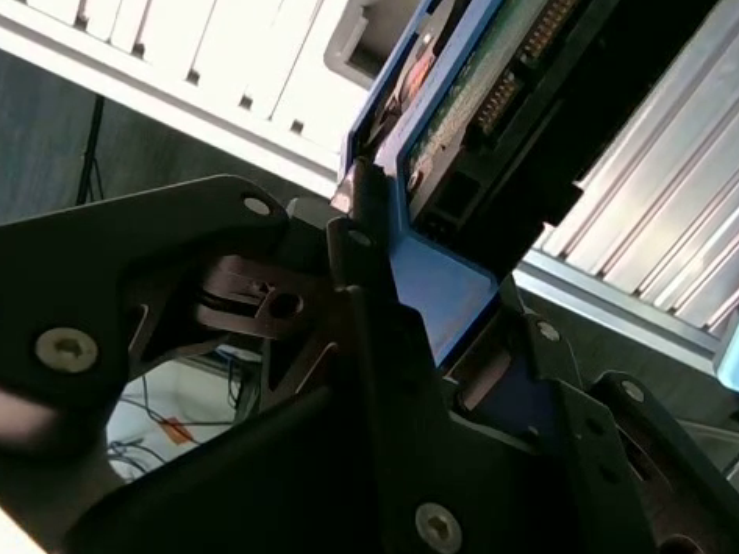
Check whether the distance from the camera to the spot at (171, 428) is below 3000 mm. yes
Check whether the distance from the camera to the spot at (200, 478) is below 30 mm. no
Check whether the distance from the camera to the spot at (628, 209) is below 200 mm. no
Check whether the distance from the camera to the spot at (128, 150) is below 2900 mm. yes
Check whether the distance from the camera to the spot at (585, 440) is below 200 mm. yes
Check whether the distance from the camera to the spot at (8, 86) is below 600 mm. no
